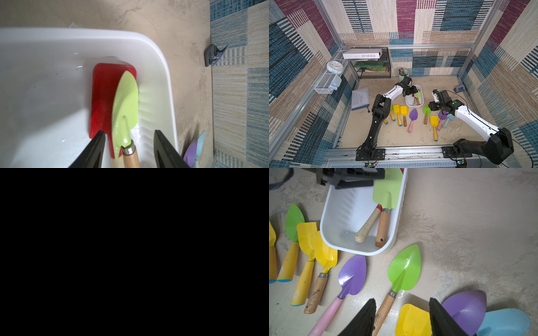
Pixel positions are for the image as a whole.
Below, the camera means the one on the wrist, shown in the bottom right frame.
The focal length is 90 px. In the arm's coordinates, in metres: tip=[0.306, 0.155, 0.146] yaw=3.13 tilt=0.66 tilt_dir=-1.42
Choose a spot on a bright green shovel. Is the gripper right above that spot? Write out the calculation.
Bright green shovel: at (404, 268)
Spot straight below the gripper: (409, 285)
Gap right in the image: about -0.011 m
Gap up in the image: about 0.037 m
Image right, in the arm's axes = (cos(yaw), sin(yaw)) = (cos(3.13), sin(3.13)) = (-1.000, 0.012)
Image up, in the arm's axes = (-sin(yaw), cos(yaw)) = (-0.012, -1.000)
Move = gap right * image right + gap up * image up = -0.011 * (-1.000, 0.012) + 0.037 * (-0.012, -1.000) = (0.011, -0.037) m
Target = tip + move = (0.306, 0.155) + (0.011, -0.037) = (0.317, 0.118) m
Distance to move = sqrt(0.011^2 + (-0.037)^2) = 0.039 m
Lined up (within 0.02 m)? 0.039 >= 0.02, so no
